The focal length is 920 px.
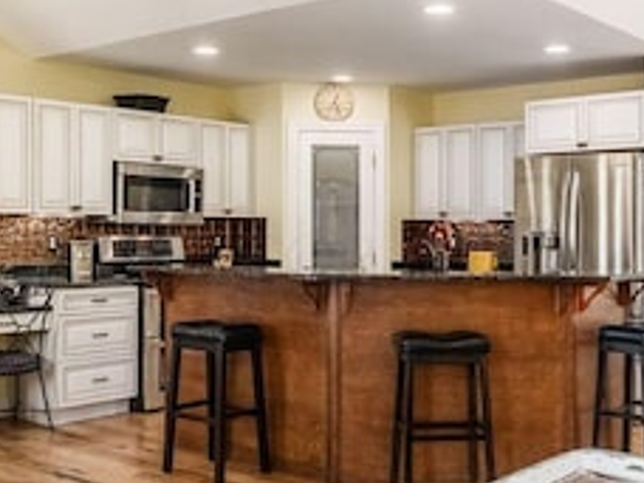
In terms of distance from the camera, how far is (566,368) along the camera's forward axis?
173 inches

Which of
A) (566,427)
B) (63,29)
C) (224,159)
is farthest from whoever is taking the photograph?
(224,159)

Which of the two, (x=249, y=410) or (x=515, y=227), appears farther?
(x=515, y=227)

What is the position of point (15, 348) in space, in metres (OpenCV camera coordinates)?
(-1.97, 0.69, 6.00)

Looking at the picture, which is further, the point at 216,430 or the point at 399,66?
the point at 399,66

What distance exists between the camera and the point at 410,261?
25.5 ft

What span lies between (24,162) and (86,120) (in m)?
0.57

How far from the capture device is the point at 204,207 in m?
7.33

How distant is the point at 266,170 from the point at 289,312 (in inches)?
117

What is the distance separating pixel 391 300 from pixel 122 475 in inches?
65.0

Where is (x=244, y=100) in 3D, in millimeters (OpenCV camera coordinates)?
(-642, -1179, 7758)

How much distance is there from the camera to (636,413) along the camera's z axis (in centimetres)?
490

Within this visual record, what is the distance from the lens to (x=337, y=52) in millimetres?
6190

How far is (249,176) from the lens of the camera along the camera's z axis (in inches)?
302

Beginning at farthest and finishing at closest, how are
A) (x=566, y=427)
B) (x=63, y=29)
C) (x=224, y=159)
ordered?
(x=224, y=159)
(x=63, y=29)
(x=566, y=427)

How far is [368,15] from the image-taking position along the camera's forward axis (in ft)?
17.0

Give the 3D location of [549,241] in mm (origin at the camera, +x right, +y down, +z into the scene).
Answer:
(1615, 2, 6452)

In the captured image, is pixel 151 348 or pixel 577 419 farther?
pixel 151 348

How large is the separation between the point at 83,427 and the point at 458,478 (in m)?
2.61

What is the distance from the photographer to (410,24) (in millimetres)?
5362

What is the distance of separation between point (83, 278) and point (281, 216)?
167 centimetres

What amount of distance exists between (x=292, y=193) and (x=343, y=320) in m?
2.98

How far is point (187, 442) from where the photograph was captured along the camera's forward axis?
5314mm
